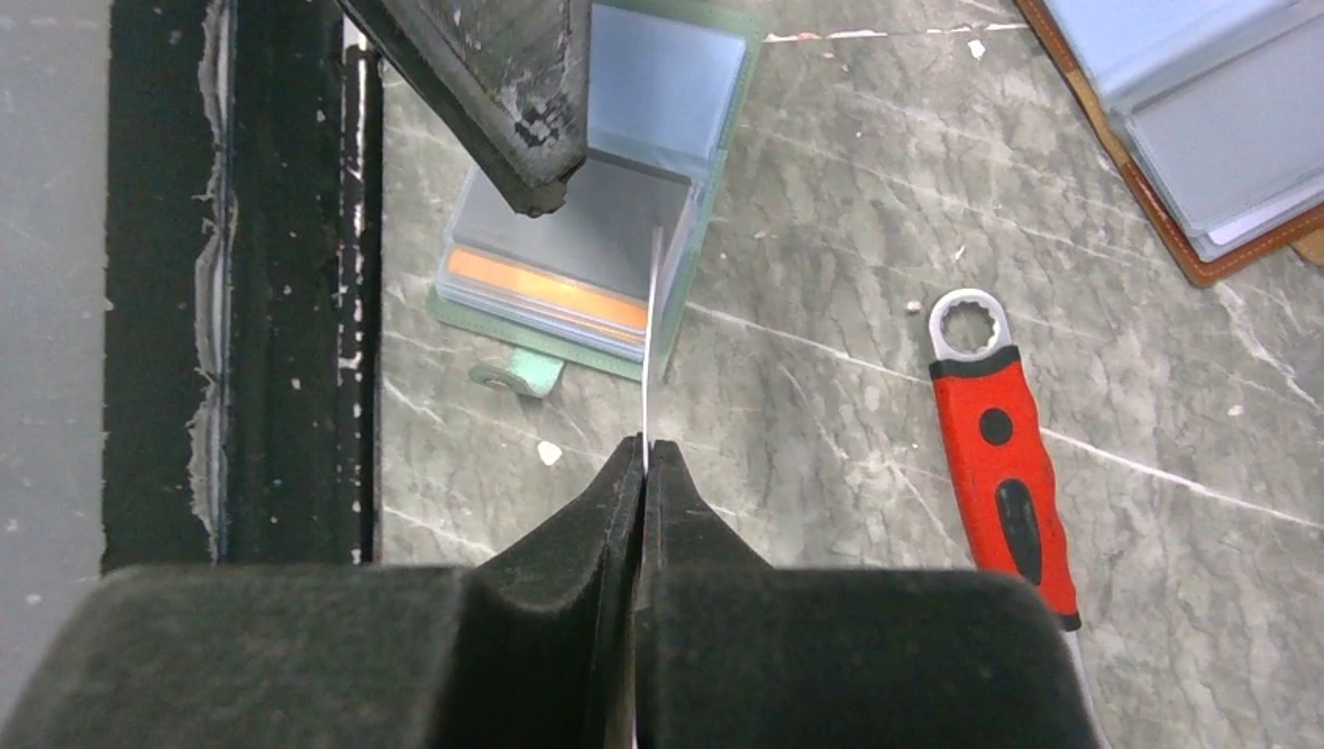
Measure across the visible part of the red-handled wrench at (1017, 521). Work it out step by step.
Physical size: about 3.3 cm
Edges: (967, 533), (1055, 512)
Size in pixels = sqrt((1055 - 967)^2 + (533 - 512)^2) = 90 px
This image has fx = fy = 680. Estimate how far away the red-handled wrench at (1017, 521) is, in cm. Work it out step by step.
Depth = focal length * physical size / size in pixels = 680 * 3.3 / 90 = 24.9 cm
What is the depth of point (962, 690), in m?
0.030
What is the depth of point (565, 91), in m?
0.122
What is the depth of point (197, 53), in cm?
29.8
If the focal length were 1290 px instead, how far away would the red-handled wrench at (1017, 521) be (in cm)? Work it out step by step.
Depth = focal length * physical size / size in pixels = 1290 * 3.3 / 90 = 47.3 cm
